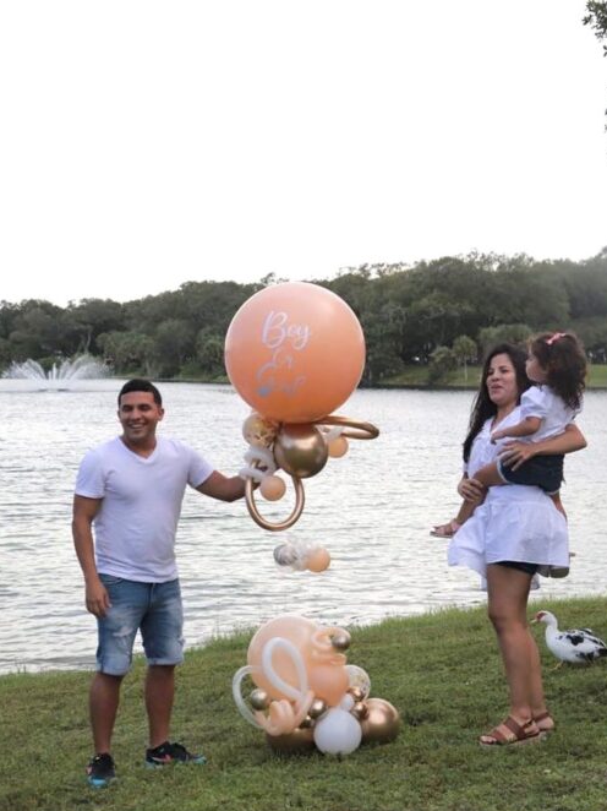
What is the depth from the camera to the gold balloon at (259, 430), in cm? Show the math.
Edges: (243, 423), (273, 441)
Actual size across the line of sight ≈ 17.6 cm
Size in the image = √((273 - 243)² + (441 - 423)²) = 35 px
Focal length ≈ 1110 px
Depth = focal length × actual size / size in the image = 1110 × 17.6 / 35 = 558.2 cm
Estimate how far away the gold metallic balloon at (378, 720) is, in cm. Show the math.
Edges: (379, 697), (379, 743)
Actual size across the line of sight ≈ 22.8 cm
Size in the image = 743 - 697 = 46 px
Depth = focal length × actual size / size in the image = 1110 × 22.8 / 46 = 550.2 cm
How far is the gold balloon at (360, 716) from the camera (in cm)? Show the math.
Edges: (363, 701), (363, 735)
Actual size across the line of sight ≈ 16.5 cm
Size in the image = 735 - 701 = 34 px
Depth = focal length × actual size / size in the image = 1110 × 16.5 / 34 = 538.7 cm
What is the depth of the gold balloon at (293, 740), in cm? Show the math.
Edges: (269, 746), (313, 738)
Actual size across the line of sight ≈ 21.9 cm
Size in the image = √((313 - 269)² + (746 - 738)²) = 45 px
Depth = focal length × actual size / size in the image = 1110 × 21.9 / 45 = 540.2 cm
